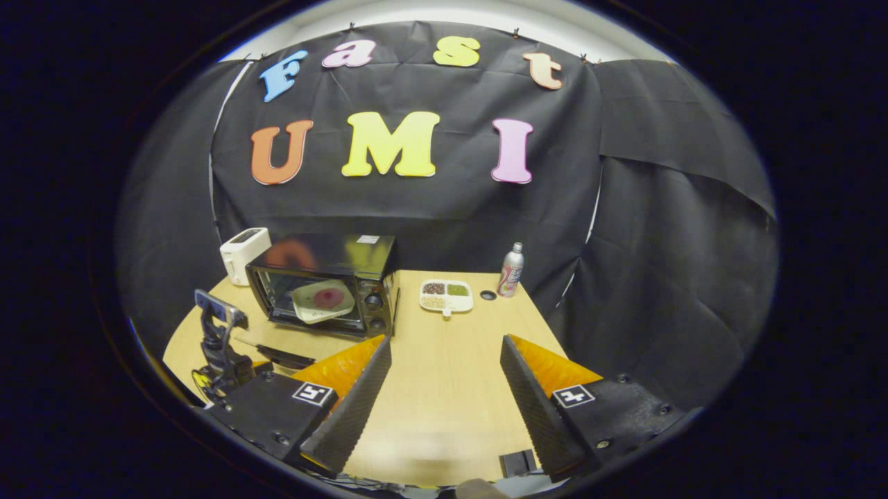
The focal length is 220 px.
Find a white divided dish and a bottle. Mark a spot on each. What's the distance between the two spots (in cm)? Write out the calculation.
White divided dish: pixel (445, 302), depth ≈ 61.2 cm
Bottle: pixel (513, 264), depth ≈ 61.7 cm
Gap in the image plane ≈ 23.0 cm
Depth gap = 61.7 - 61.2 = 0.5 cm
Distance = √(gap in the image plane² + depth gap²) = √(23.0² + 0.5²) = 23.0 cm
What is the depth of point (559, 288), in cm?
94.8
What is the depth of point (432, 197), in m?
0.75
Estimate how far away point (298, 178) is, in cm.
66.7
